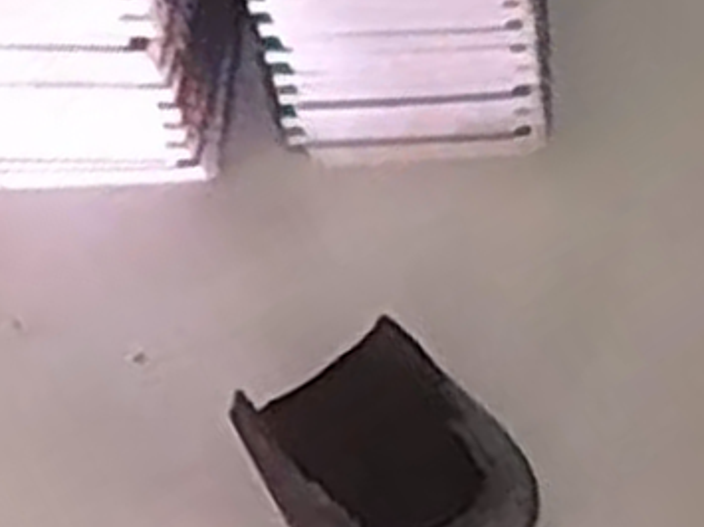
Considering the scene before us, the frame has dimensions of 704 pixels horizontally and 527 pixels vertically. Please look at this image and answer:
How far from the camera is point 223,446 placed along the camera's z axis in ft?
1.660

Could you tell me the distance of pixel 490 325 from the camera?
1.727 ft

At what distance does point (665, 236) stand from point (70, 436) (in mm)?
203

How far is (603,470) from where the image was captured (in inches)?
19.19

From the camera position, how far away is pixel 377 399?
48.4 cm

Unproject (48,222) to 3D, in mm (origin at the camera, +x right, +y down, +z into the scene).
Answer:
(-104, -15, 577)

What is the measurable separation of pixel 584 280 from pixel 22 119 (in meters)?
0.194

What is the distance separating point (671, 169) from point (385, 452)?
15.2cm

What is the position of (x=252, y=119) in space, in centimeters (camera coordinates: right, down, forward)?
(-3.3, -5.0, 56.0)

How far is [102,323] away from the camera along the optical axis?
545 mm

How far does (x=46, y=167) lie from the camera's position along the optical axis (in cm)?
56.9

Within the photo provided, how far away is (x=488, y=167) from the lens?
0.566 m

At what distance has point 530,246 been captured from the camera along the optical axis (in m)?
0.542

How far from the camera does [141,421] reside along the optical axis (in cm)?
51.6

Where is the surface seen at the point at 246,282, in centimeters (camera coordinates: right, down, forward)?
(-3.5, 0.6, 55.5)
